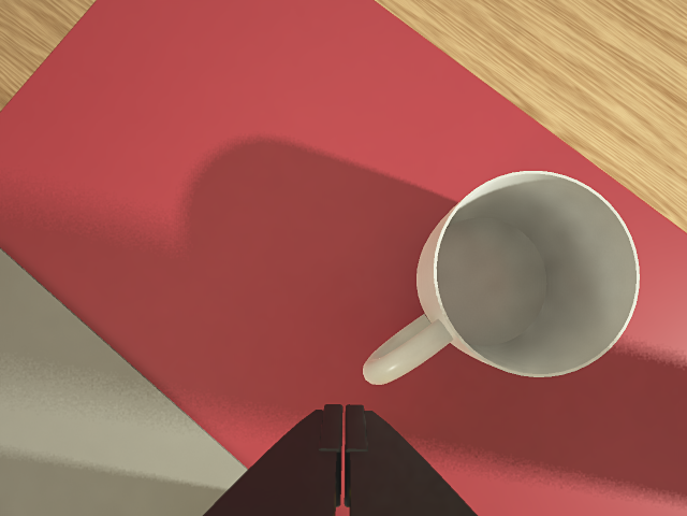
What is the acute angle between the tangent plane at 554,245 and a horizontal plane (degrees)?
83 degrees.
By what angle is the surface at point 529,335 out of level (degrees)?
81 degrees.
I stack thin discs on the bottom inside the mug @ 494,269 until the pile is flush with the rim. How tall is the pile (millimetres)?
71 millimetres.
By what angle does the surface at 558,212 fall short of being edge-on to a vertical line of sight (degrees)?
2 degrees.
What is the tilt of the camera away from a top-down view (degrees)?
5 degrees.
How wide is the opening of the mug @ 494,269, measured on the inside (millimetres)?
71 millimetres.
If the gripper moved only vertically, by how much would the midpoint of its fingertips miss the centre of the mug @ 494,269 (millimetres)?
83 millimetres.
